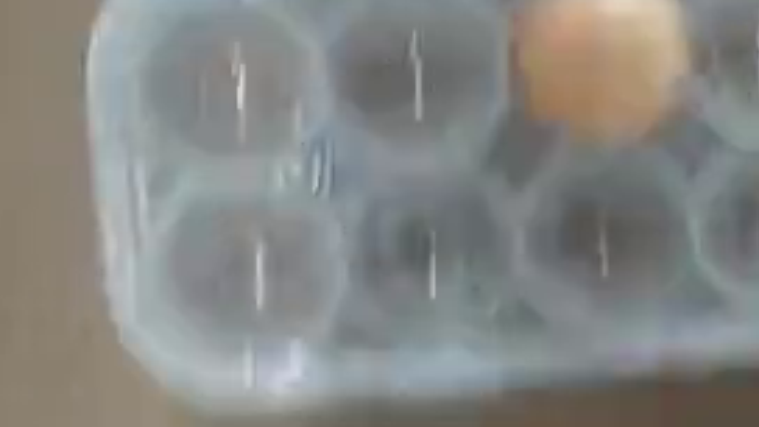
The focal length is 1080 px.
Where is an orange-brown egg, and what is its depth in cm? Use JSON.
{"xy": [598, 29], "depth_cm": 26.1}
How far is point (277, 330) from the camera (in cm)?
28.4
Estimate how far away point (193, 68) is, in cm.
27.6
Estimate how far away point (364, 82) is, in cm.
28.0
